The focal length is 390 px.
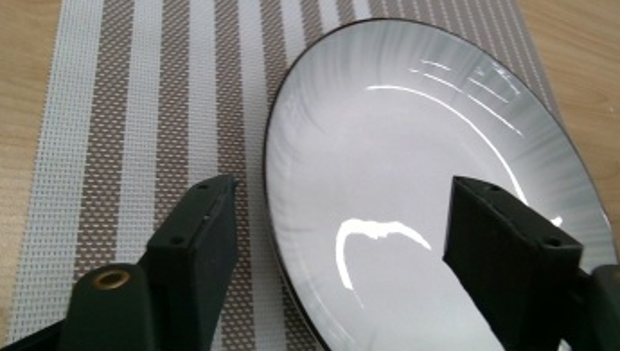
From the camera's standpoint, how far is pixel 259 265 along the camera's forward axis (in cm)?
14.3

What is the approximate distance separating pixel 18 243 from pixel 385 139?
14.9 centimetres

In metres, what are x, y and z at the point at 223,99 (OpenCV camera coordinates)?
(-0.036, -0.032, 0.164)

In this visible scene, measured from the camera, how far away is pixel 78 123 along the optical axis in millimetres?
136

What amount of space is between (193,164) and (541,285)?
0.390ft

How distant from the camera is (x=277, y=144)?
0.138m

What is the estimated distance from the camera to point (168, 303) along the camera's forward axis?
0.069 m

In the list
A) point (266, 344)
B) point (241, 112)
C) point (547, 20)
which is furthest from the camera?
point (547, 20)

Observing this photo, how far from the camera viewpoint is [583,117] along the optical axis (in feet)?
0.936

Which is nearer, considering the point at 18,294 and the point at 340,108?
the point at 18,294

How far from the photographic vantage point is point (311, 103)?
0.162 m

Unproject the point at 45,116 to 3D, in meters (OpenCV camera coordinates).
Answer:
(-0.090, -0.020, 0.133)

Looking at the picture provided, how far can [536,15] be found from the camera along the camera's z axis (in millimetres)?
318

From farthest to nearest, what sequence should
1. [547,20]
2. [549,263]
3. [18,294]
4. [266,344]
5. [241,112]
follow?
[547,20]
[241,112]
[266,344]
[18,294]
[549,263]

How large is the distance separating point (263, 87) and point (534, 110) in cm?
14.3

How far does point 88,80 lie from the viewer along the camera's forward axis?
143 millimetres

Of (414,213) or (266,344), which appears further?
(414,213)

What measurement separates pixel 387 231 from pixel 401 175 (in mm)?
30

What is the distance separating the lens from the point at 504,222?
0.257 feet

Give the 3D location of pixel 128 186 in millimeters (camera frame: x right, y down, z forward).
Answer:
(-63, 4, 135)

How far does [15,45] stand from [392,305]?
17.2cm

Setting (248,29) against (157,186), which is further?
(248,29)

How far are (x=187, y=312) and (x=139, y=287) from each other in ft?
0.039
